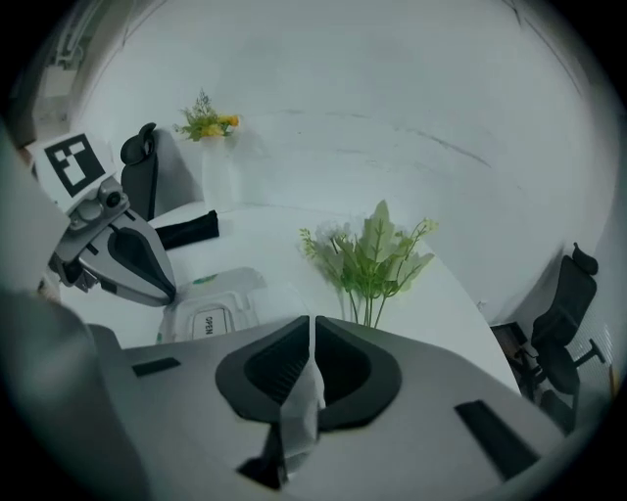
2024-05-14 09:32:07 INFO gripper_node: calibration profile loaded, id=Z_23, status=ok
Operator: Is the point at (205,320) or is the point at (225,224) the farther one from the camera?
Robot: the point at (225,224)
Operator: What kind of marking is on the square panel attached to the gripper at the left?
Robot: It has a black and white square marker pattern, like a fiducial tag.
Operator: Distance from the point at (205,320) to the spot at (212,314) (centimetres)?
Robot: 0.8cm
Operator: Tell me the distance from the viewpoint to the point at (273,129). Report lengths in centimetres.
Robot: 37.8cm
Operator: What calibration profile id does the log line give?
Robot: The log line gives the calibration profile id as Z_23.
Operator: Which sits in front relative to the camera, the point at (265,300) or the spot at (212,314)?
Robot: the spot at (212,314)
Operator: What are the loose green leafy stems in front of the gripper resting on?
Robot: They are on a white table with a curved edge.
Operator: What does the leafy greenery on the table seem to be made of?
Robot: Plastic or fabric, like artificial plants
